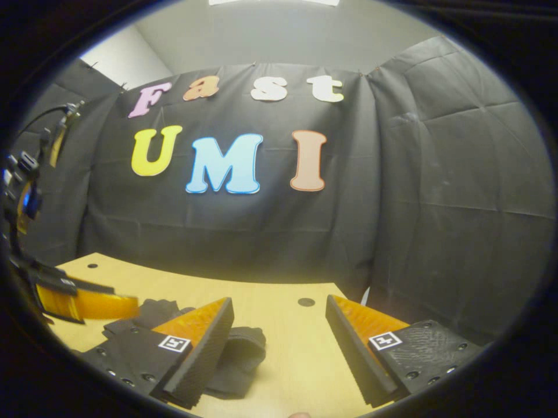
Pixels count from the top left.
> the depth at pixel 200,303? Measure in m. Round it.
0.47 m from the camera.
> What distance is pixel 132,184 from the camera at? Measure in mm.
The camera is 845 mm from pixel 132,184.
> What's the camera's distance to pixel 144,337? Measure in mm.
Depth: 53 mm.
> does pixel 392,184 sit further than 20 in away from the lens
yes
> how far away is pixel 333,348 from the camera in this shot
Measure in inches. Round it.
Depth: 11 in.
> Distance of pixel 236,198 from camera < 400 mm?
no
